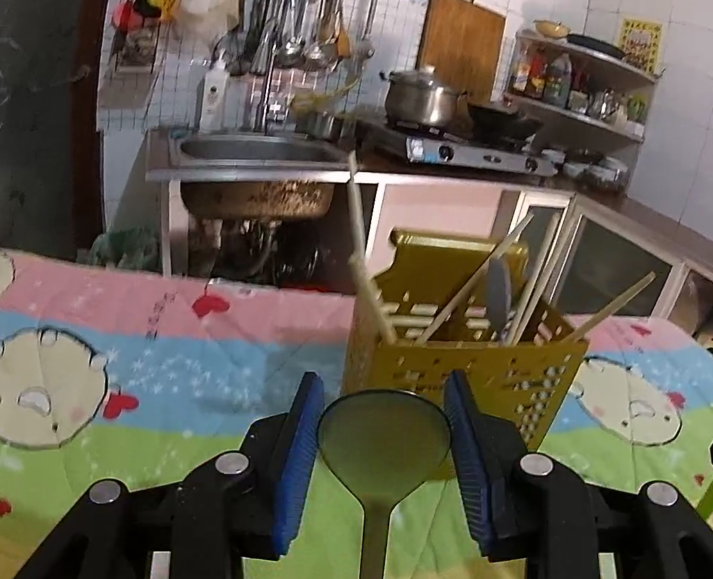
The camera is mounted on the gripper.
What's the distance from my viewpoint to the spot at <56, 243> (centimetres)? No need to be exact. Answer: 132 centimetres
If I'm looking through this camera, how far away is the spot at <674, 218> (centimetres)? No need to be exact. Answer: 160 centimetres
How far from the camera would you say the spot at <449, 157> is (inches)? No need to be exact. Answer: 50 inches
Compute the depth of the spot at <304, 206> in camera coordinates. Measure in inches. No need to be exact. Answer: 46 inches
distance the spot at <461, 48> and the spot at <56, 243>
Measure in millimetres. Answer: 1825 millimetres
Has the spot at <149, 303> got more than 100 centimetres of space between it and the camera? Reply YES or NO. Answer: NO
